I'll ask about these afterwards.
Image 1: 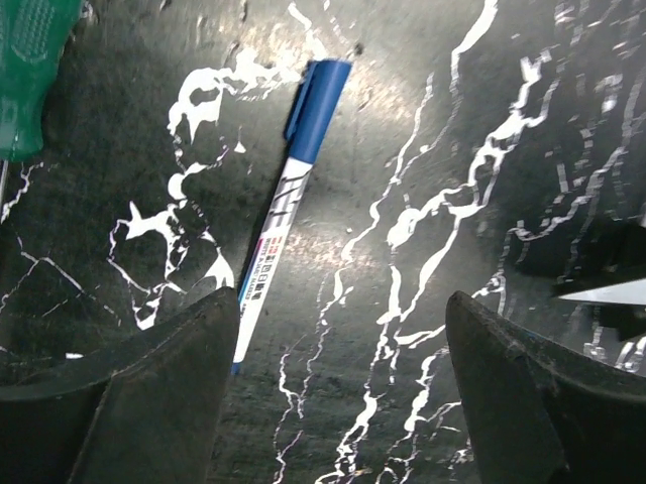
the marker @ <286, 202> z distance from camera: 17.9 centimetres
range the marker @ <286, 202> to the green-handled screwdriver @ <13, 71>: 9.5 centimetres
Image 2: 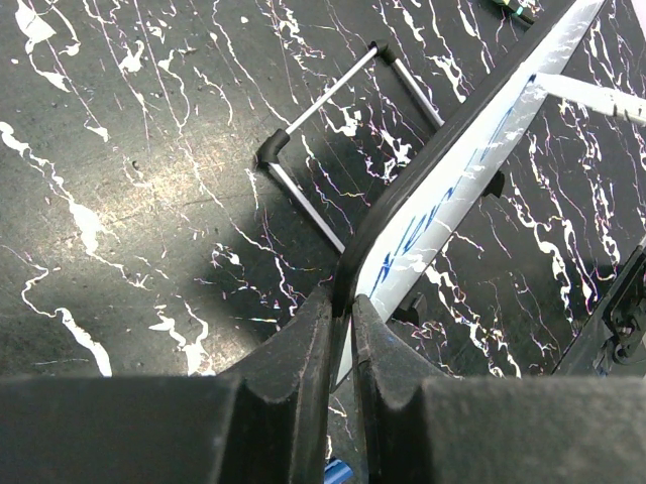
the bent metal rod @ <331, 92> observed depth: 32.7 centimetres
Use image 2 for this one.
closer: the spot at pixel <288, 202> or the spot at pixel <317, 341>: the spot at pixel <317, 341>
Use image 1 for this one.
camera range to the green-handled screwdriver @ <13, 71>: 13.1 centimetres
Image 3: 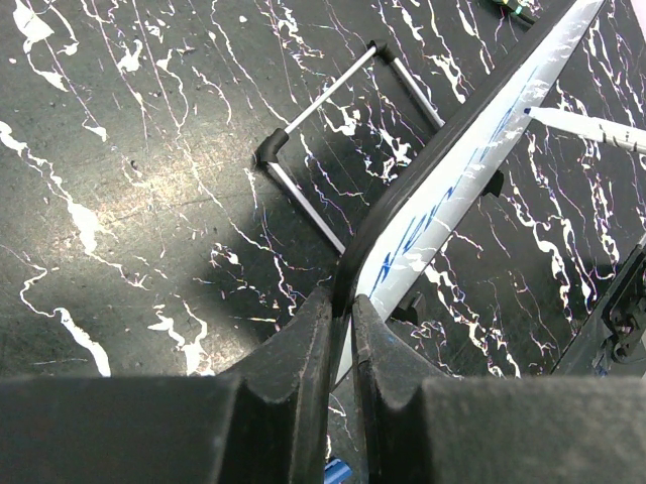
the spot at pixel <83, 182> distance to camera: 24.5 centimetres
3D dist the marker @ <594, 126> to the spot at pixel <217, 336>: 23.6 centimetres
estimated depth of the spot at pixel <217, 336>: 27.4 centimetres
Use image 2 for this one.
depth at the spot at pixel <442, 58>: 38.7 centimetres
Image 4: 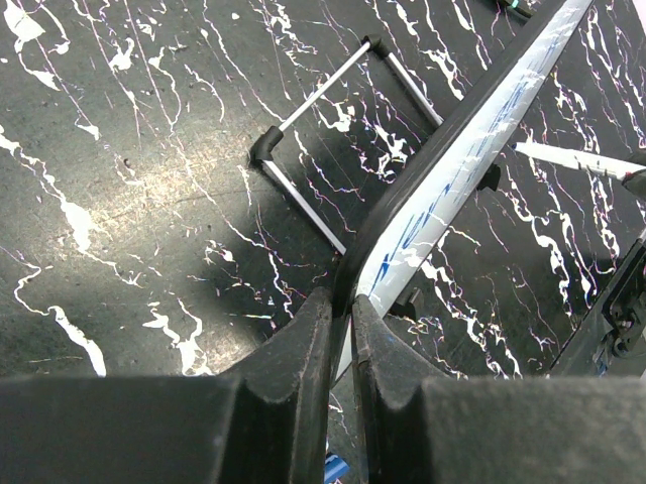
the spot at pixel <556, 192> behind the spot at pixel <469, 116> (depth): 33.3 centimetres
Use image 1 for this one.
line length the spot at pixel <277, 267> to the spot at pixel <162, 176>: 6.1 centimetres
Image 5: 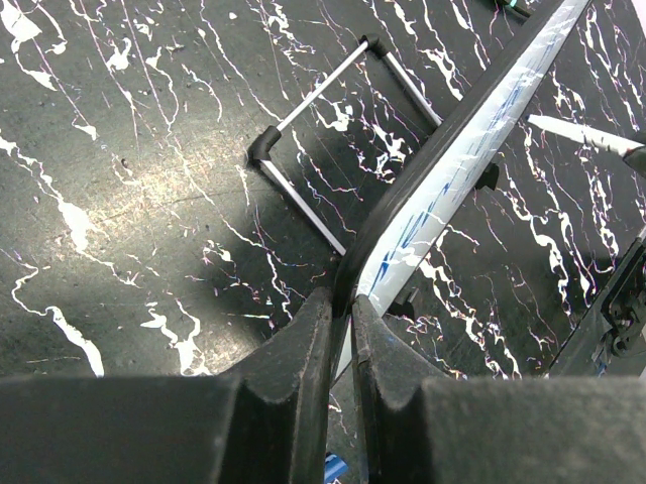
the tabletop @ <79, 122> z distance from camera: 25.0 centimetres
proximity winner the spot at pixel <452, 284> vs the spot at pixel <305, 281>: the spot at pixel <305, 281>
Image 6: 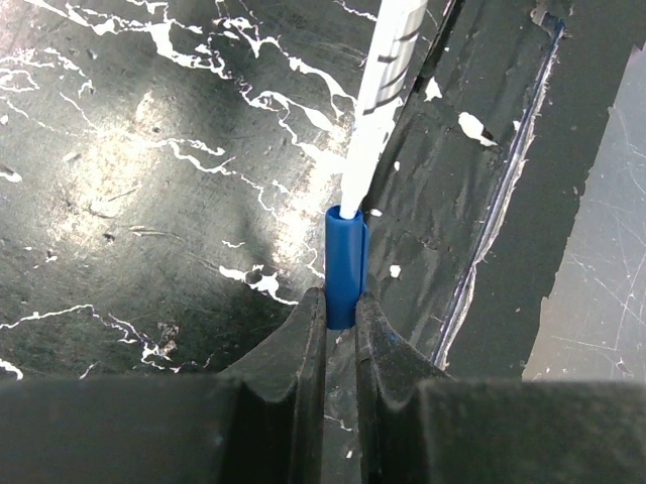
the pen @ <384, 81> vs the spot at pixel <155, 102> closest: the pen @ <384, 81>
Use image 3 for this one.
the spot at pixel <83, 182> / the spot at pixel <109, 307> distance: 7.0 centimetres
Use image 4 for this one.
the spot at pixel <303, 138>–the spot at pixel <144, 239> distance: 12.8 centimetres
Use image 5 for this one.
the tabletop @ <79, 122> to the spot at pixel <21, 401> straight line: 25.7 centimetres
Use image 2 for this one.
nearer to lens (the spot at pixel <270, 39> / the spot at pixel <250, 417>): the spot at pixel <250, 417>
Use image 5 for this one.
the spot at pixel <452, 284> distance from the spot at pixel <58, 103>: 31.0 centimetres
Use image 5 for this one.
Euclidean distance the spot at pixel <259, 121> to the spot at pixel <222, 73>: 3.9 centimetres
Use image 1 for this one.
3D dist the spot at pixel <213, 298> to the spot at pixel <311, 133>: 7.6 centimetres
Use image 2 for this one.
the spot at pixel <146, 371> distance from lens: 25.3 centimetres
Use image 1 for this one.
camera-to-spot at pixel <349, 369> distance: 22.8 centimetres
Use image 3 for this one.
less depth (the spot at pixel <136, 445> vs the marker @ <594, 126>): the spot at pixel <136, 445>
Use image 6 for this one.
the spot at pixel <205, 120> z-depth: 18.7 centimetres
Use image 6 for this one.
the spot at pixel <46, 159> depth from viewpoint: 16.9 centimetres
